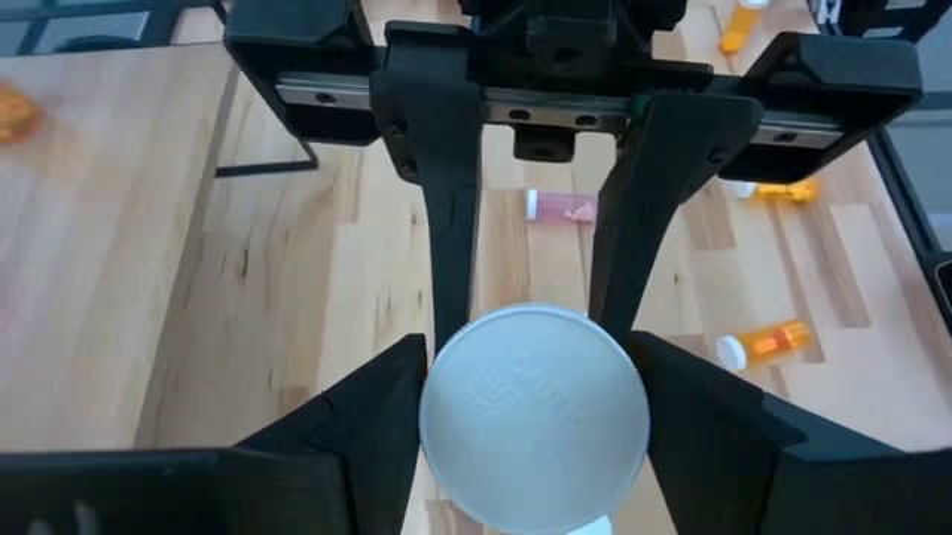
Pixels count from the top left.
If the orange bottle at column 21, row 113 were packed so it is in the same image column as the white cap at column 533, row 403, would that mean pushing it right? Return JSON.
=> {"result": "yes"}
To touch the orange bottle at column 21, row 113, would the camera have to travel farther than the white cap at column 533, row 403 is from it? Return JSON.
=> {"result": "yes"}
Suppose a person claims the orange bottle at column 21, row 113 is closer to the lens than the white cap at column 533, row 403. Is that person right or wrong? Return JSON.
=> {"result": "wrong"}
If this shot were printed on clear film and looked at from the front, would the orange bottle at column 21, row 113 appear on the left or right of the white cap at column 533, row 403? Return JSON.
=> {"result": "left"}
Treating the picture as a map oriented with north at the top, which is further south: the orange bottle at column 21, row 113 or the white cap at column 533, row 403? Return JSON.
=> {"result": "the white cap"}
